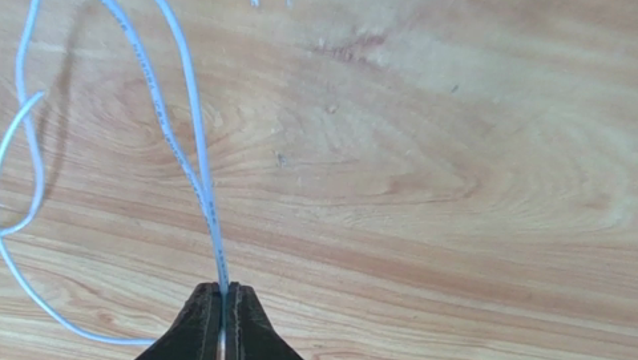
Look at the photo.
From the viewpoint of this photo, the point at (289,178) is 21.1 cm away.
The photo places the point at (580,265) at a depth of 24.4 cm.
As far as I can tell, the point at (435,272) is 23.7 cm from the camera.
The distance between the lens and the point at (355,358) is 25.0 cm.
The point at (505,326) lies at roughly 25.3 cm from the camera.
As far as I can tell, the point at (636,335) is 26.3 cm from the camera.
